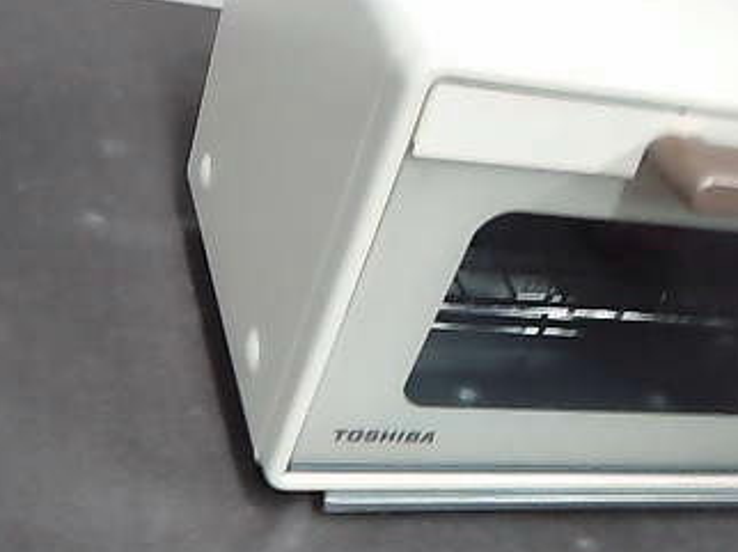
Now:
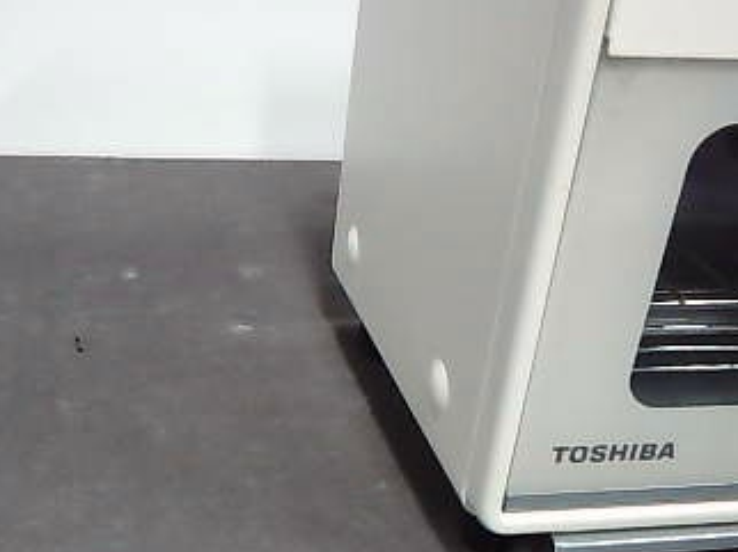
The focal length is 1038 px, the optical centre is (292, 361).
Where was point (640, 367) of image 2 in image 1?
[414, 377]
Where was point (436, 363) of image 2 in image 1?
[253, 333]
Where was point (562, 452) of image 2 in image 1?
[342, 433]
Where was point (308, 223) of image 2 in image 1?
[177, 91]
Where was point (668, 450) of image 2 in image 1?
[429, 436]
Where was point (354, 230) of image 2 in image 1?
[207, 157]
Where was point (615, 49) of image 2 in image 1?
[418, 152]
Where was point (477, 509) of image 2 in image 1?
[266, 466]
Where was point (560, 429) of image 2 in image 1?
[342, 418]
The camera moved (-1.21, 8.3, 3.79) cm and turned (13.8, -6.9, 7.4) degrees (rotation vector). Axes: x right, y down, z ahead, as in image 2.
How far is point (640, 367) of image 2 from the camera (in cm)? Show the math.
Match in image 1: (414, 377)
Lens distortion: small
With the camera's turn undone = (414, 377) rotated by (-13.8, 6.9, -7.4) degrees = (567, 610)
Disparity in y = 610 - 367 = 243 px
Pixels from centre = 610 - 361 = 249 px
Depth = (focal length * move down - pixels from centre * move ahead) / disparity = (1038 * 8.3 - 249 * 3.79) / 243 = (8615.4 - 943.71) / 243 = 7671.69 / 243 = 31.6 cm
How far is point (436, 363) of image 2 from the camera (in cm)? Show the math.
Match in image 1: (253, 333)
Lens distortion: small
With the camera's turn undone = (253, 333) rotated by (-13.8, 6.9, -7.4) degrees = (392, 584)
Disparity in y = 584 - 363 = 221 px
Pixels from centre = 584 - 361 = 223 px
Depth = (focal length * move down - pixels from centre * move ahead) / disparity = (1038 * 8.3 - 223 * 3.79) / 221 = (8615.4 - 845.17) / 221 = 7770.23 / 221 = 35.2 cm
